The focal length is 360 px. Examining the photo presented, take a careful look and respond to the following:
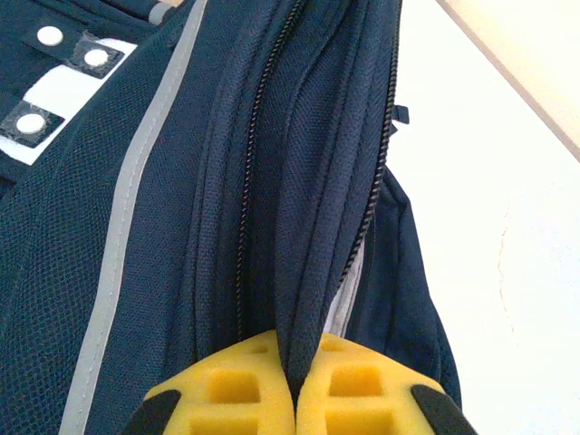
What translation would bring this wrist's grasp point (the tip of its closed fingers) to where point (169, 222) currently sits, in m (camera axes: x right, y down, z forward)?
(-0.039, -0.033, 0.017)

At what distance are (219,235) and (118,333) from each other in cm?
4.7

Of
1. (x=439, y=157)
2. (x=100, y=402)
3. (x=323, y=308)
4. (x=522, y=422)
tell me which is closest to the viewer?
(x=323, y=308)

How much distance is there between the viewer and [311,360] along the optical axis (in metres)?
0.07

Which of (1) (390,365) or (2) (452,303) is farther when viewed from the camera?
(2) (452,303)

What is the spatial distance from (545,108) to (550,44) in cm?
9.2

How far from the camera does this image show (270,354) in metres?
0.08

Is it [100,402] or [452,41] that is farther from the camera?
[452,41]

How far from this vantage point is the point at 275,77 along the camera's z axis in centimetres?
9.5

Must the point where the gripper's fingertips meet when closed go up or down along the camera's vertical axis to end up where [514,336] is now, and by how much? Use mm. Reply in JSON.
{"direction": "down", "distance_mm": 80}

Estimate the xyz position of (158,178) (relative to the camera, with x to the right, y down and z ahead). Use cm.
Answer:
(-4.2, -1.2, 11.2)

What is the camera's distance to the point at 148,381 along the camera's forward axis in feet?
0.34

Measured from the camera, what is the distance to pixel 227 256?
0.310 ft

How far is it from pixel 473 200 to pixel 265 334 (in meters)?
0.39

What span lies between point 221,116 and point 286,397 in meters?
0.07

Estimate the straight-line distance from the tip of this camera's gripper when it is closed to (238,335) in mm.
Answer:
16

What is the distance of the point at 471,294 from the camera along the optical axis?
344 mm

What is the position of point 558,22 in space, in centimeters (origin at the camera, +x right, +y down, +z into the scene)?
(38.9, -28.3, 51.3)

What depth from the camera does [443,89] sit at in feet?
1.57

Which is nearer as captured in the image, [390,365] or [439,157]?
[390,365]

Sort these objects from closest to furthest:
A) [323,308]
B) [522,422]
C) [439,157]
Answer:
1. [323,308]
2. [522,422]
3. [439,157]

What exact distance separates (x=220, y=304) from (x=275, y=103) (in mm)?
55

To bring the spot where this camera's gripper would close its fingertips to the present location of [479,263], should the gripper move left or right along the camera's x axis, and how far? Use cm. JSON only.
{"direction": "right", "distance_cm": 19.4}

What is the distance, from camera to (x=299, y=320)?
0.07 m

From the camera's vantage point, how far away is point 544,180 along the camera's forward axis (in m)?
0.47

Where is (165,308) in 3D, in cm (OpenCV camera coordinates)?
(-3.7, 2.7, 10.6)

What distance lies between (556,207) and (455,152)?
157 millimetres
